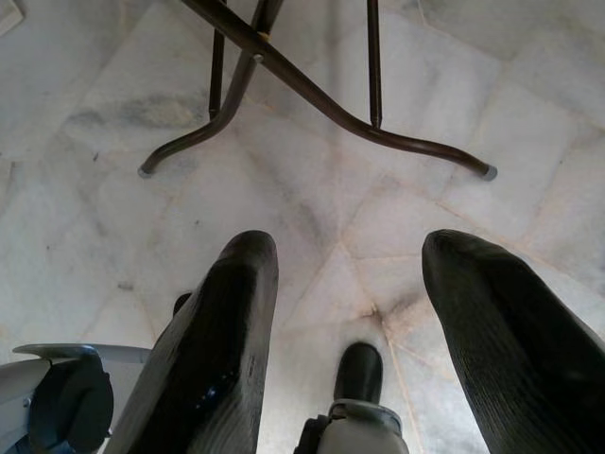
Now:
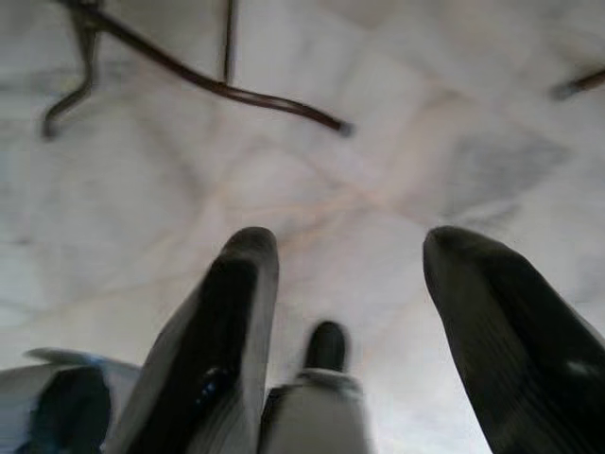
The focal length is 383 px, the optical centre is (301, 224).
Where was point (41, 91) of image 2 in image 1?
[139, 122]
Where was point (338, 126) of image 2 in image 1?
[484, 170]
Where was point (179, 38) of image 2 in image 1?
hidden
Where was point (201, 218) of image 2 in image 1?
[324, 266]
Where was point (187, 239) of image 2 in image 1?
[309, 289]
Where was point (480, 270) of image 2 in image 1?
on the gripper
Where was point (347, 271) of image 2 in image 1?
hidden
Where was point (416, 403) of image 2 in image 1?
out of view
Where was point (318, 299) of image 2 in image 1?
hidden
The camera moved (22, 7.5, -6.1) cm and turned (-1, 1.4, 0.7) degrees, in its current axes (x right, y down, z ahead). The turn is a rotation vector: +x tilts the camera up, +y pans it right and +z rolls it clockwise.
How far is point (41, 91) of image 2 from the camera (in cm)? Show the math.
In image 1: (139, 122)
Lens distortion: small
With the camera's turn undone = (139, 122) rotated by (1, -1.4, -0.7) degrees = (126, 116)
Shift in x = 126 − 41 = 85 px
Pixels from centre = 126 − 301 = -175 px
Depth = (focal length × move right − pixels from centre × move ahead) ÷ shift = (383 × 22 − (-175) × (-6.1)) ÷ 85 = (8426 − 1067.5) ÷ 85 = 7358.5 ÷ 85 = 86.6 cm
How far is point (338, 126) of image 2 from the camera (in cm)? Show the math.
In image 1: (484, 170)
Lens distortion: small
With the camera's turn undone = (484, 170) rotated by (1, -1.4, -0.7) degrees = (472, 162)
Shift in x = 472 − 338 = 134 px
Pixels from centre = 472 − 301 = 171 px
Depth = (focal length × move right − pixels from centre × move ahead) ÷ shift = (383 × 22 − 171 × (-6.1)) ÷ 134 = (8426 − (-1043.1)) ÷ 134 = 9469.1 ÷ 134 = 70.7 cm
